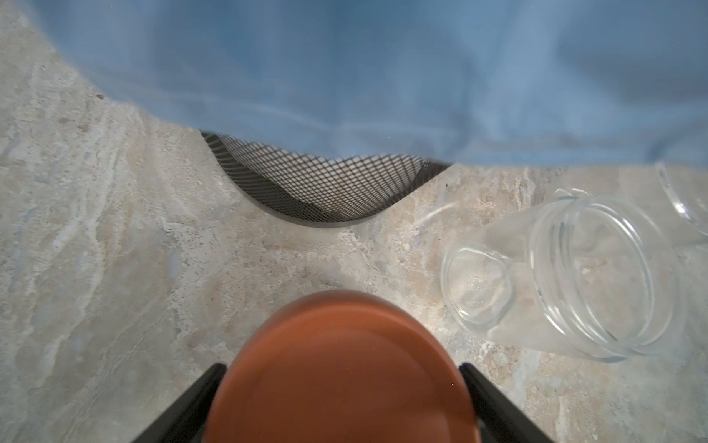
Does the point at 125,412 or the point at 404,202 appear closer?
the point at 125,412

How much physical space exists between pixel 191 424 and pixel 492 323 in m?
0.222

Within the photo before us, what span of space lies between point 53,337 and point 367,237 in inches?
8.27

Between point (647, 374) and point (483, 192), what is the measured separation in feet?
0.730

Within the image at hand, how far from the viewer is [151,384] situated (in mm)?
154

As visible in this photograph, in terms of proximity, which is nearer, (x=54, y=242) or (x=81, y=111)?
(x=54, y=242)

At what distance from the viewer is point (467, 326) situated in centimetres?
21.3

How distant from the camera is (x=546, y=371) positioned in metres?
0.224

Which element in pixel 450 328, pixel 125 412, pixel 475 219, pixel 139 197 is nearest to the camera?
pixel 125 412

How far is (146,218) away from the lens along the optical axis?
0.176 metres

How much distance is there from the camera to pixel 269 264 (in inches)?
7.39

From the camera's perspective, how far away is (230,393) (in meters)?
0.067

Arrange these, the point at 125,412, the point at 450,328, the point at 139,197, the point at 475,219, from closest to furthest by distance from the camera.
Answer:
the point at 125,412 → the point at 139,197 → the point at 450,328 → the point at 475,219

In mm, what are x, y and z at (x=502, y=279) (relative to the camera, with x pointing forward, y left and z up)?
(231, -130, -48)

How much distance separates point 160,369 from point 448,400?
0.175 m

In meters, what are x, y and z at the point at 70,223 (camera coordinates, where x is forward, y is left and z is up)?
(0.164, 0.189, -0.001)

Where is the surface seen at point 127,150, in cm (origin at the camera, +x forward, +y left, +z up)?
(18.3, 16.7, 4.9)

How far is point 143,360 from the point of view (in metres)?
0.156

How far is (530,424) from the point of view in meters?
0.066

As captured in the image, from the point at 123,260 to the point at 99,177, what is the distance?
2.35 inches

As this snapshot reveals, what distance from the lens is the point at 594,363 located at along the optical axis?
0.784ft

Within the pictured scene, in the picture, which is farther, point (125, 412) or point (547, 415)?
point (547, 415)

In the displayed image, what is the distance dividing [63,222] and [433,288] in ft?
0.880
